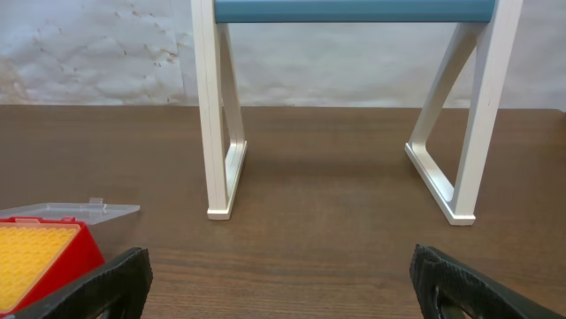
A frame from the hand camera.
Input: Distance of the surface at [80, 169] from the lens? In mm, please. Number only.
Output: 435
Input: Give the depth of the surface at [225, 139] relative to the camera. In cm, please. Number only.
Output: 50.5
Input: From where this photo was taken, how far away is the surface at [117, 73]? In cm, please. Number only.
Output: 60.4
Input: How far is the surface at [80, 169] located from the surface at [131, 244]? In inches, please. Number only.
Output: 7.8
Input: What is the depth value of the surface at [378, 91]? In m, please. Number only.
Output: 0.603
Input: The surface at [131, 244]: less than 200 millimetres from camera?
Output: No.
